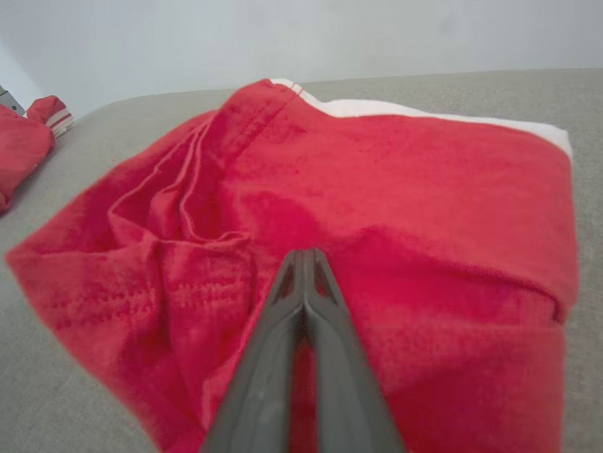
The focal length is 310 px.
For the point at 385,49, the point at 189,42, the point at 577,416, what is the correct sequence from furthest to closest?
the point at 189,42, the point at 385,49, the point at 577,416

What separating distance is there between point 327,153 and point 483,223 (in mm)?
75

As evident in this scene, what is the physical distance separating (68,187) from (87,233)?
0.216m

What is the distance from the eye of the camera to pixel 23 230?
0.895 feet

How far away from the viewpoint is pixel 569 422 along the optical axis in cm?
8.2

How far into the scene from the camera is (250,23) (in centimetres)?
52.1

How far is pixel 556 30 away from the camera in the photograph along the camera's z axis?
35.2 cm

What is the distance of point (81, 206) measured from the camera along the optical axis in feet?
0.467

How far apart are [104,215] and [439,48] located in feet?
1.499

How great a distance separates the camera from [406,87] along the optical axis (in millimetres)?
280

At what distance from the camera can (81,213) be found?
0.462ft

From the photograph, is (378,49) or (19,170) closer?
(19,170)

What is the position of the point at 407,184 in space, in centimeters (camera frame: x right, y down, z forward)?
(4.4, -1.7, 12.6)

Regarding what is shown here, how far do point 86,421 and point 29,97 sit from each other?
3.929ft

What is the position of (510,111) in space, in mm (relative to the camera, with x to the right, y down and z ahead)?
(140, -77, 203)

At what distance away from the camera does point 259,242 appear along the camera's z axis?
0.129 m

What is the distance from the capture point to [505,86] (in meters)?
0.236

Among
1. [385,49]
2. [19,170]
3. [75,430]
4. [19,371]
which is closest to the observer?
[75,430]

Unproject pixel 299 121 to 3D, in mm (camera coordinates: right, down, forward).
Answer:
(-1, -54, 162)

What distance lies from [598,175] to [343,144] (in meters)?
0.126

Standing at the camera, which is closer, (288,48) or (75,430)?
(75,430)

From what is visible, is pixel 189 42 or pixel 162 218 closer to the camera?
pixel 162 218

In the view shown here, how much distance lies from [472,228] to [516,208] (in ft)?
0.060
